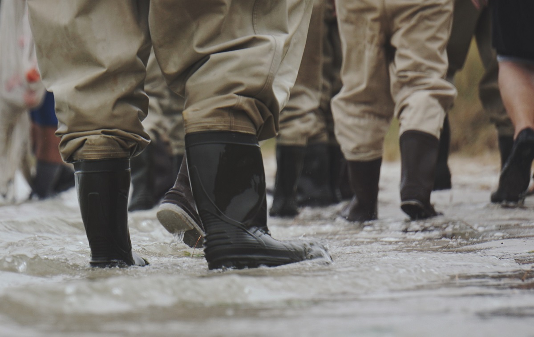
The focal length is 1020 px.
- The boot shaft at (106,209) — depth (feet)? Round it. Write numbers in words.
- eight feet
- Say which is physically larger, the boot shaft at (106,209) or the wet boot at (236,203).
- the wet boot
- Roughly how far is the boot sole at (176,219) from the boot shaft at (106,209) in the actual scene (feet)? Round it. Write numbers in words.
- one foot
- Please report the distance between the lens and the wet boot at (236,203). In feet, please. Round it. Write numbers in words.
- eight feet
